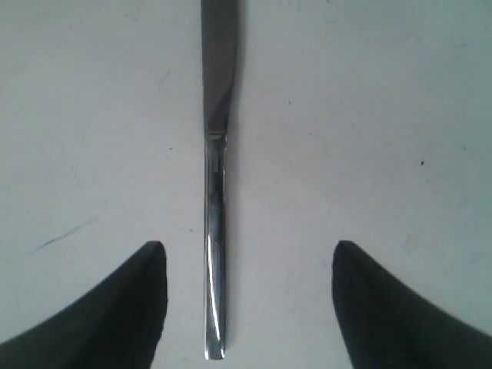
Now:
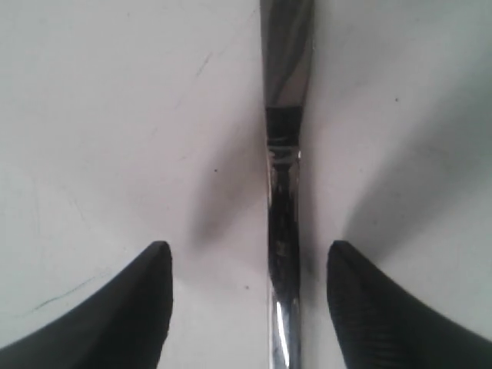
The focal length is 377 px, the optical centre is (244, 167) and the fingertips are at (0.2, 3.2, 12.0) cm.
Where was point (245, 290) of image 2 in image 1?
[189, 232]
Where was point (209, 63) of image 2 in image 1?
[170, 75]
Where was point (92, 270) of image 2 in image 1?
[84, 217]
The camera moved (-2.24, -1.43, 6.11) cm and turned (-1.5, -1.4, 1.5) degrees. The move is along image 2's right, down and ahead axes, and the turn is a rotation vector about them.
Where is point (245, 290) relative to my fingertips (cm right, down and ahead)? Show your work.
Same point in image 1: (189, 232)
Lens distortion: small
Corrected for the turn = (189, 232) rotated by (1.5, 1.4, -1.5) degrees = (200, 223)
Parallax in y = 223 - 290 = -67 px
Pixels from centre = 223 - 167 = 56 px
Depth = (focal length * move down - pixels from centre * move ahead) / parallax = (377 * (-1.43) - 56 * 6.11) / (-67) = (-539.11 - 342.16) / (-67) = -881.27 / (-67) = 13.2 cm
Right of the camera = (x - centre x) * depth / focal length = (245 - 244) * 13.2 / 377 = 0.0 cm
Down from the camera = (y - centre y) * depth / focal length = (290 - 167) * 13.2 / 377 = 4.3 cm
Offset = (right, down, depth) - fingertips = (0.0, 4.3, 13.2) - (0.2, 3.2, 12.0) = (-0.2, 1.1, 1.2) cm
Between the fingers? maybe
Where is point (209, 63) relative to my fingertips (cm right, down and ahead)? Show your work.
Same point in image 1: (170, 75)
Lens distortion: small
Corrected for the turn = (170, 75) rotated by (1.5, 1.4, -1.5) degrees = (177, 67)
Parallax in x = 177 - 209 = -32 px
Pixels from centre = 177 - 244 = -67 px
Depth = (focal length * move right - pixels from centre * move ahead) / parallax = (377 * (-2.24) - (-67) * 6.11) / (-32) = (-844.48 - (-409.37)) / (-32) = -435.11 / (-32) = 13.6 cm
Right of the camera = (x - centre x) * depth / focal length = (209 - 244) * 13.6 / 377 = -1.3 cm
Down from the camera = (y - centre y) * depth / focal length = (63 - 167) * 13.6 / 377 = -3.8 cm
Offset = (right, down, depth) - fingertips = (-1.3, -3.8, 13.6) - (0.2, 3.2, 12.0) = (-1.5, -7.0, 1.6) cm
Between the fingers? no
